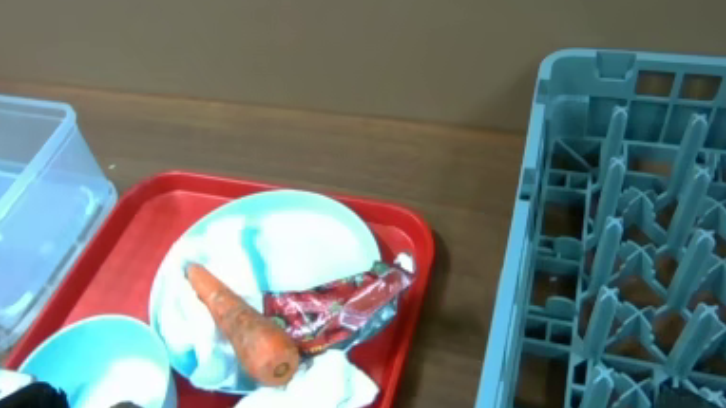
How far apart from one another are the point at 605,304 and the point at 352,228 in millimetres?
209

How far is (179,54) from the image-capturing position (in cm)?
62.7

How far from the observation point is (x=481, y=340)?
17.49 inches

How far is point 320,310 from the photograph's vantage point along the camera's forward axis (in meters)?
0.45

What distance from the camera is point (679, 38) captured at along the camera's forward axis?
1.474 feet

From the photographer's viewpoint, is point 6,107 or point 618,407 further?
point 6,107

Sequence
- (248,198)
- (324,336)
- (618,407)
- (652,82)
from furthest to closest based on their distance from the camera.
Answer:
(248,198), (652,82), (324,336), (618,407)

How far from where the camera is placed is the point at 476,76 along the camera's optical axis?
1.750 ft

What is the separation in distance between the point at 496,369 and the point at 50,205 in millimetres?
392

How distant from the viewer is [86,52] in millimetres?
669

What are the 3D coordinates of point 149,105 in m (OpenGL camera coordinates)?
(-0.238, 0.110, -0.679)

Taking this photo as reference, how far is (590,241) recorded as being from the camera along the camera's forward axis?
1.528 feet

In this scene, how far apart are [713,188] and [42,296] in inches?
22.03

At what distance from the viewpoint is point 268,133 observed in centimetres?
61.9

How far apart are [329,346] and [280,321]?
4.7 cm

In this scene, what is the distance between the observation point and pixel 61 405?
9.3 centimetres

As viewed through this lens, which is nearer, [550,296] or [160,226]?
[550,296]

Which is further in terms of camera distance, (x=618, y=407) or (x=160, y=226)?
(x=160, y=226)

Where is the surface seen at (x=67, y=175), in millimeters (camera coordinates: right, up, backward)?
(-254, 25, -524)

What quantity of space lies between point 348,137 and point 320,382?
0.868 feet

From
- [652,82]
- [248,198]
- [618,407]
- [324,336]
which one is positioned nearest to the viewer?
[618,407]

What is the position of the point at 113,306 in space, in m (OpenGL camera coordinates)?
(-0.207, -0.085, -0.510)
